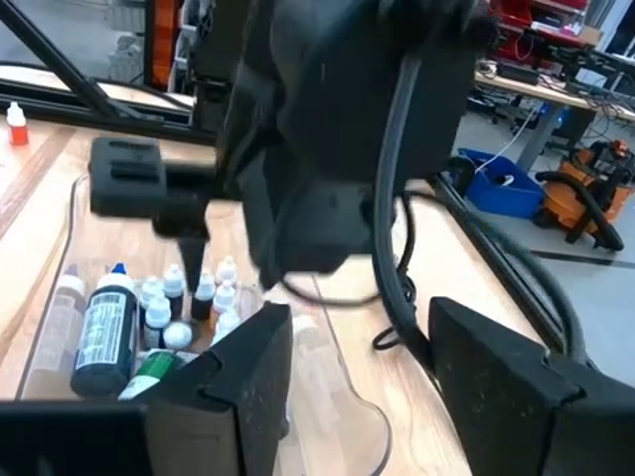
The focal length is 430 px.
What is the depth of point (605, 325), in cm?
199.5
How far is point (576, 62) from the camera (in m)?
3.416
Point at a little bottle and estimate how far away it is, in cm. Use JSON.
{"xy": [17, 124], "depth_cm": 48.5}
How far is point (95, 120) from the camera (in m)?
0.566
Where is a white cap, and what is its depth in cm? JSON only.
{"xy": [179, 331], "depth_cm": 31.0}
